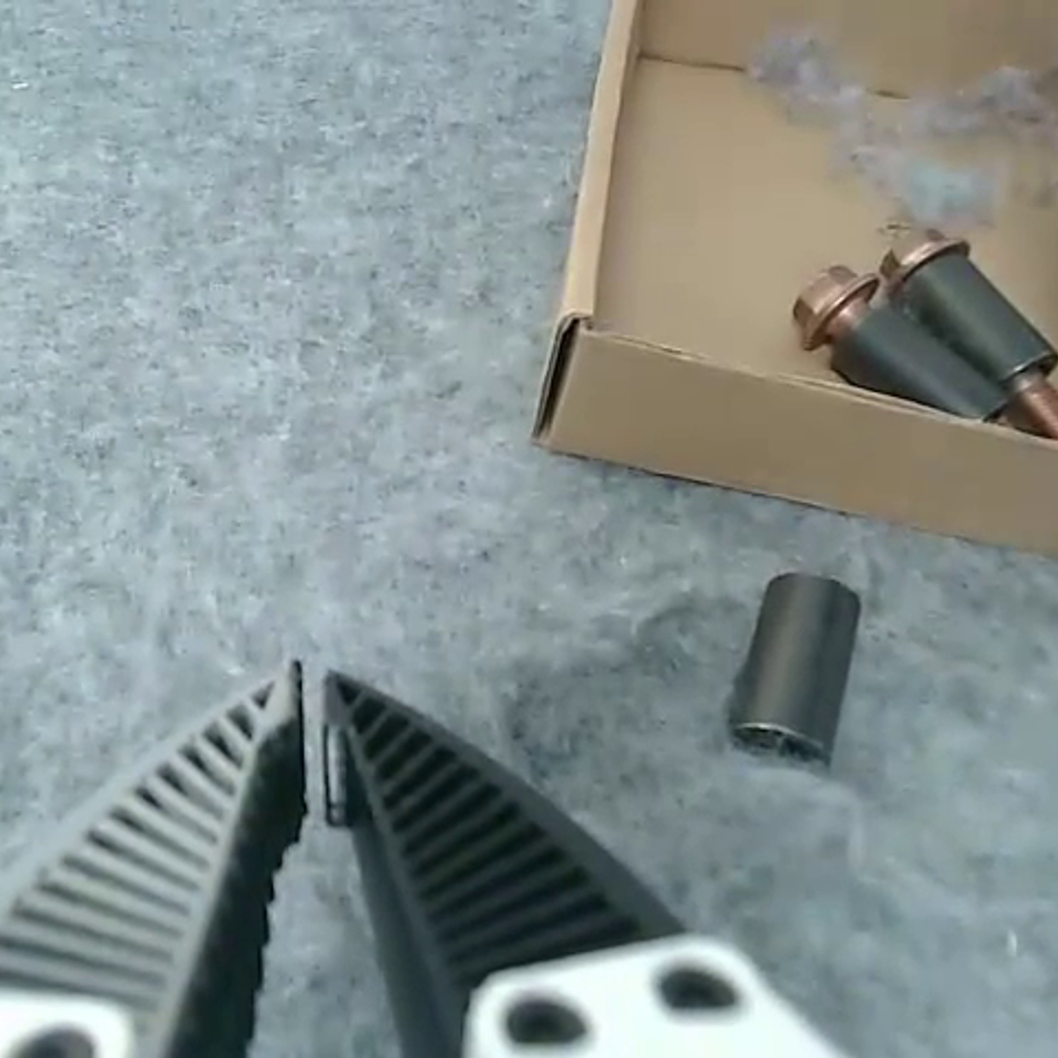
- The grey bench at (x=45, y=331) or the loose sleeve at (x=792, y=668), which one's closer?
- the loose sleeve
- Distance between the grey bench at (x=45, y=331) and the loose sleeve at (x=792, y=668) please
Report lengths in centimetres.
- 17.1 centimetres
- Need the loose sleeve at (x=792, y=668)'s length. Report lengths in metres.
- 0.033 metres
